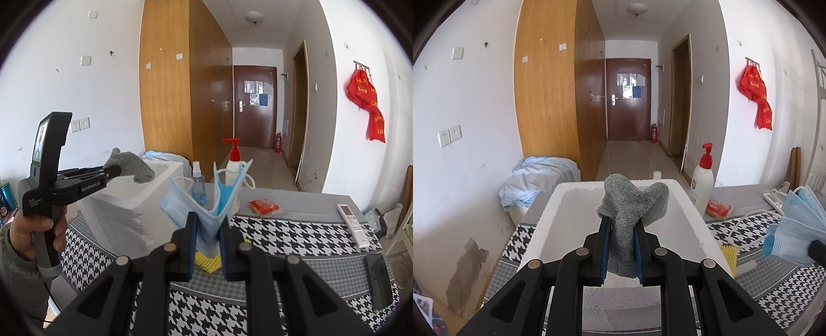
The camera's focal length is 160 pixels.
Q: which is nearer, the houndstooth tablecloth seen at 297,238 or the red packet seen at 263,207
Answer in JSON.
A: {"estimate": "houndstooth tablecloth"}
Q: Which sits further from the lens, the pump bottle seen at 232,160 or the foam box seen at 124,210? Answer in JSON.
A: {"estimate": "pump bottle"}
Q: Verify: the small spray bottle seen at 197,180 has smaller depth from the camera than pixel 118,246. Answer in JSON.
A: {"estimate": false}
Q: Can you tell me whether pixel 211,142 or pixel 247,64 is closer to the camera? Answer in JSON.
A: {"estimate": "pixel 211,142"}
